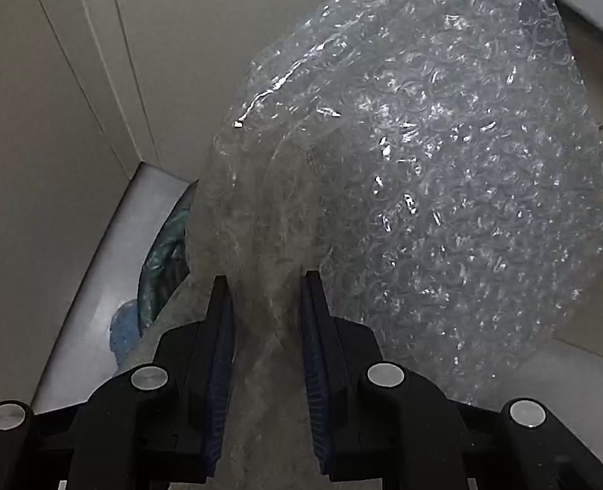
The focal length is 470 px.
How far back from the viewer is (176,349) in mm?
92

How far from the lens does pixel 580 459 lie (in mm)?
59

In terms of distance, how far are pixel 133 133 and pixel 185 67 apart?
137mm

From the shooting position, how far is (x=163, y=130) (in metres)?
0.301

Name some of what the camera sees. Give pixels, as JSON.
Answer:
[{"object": "crumpled clear bubble wrap sheet", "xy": [419, 154]}]

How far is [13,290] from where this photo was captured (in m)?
0.352

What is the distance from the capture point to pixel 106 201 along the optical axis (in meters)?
0.492

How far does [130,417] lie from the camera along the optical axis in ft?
0.220

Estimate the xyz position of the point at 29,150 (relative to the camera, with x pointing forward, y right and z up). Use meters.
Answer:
(0.281, -0.192, 0.062)

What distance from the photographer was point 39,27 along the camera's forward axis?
0.714ft

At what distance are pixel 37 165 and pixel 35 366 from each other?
12.53 inches

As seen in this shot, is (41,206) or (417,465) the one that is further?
(41,206)

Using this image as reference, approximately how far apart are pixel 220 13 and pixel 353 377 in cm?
14.3

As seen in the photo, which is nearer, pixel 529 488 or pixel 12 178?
pixel 529 488

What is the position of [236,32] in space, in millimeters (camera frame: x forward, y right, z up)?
(169, -25, 84)

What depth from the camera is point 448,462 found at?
61mm

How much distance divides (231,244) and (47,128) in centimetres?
23.2
